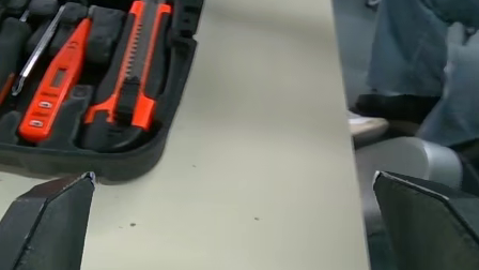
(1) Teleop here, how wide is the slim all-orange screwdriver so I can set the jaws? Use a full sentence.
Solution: The width of the slim all-orange screwdriver is 0.019 m.
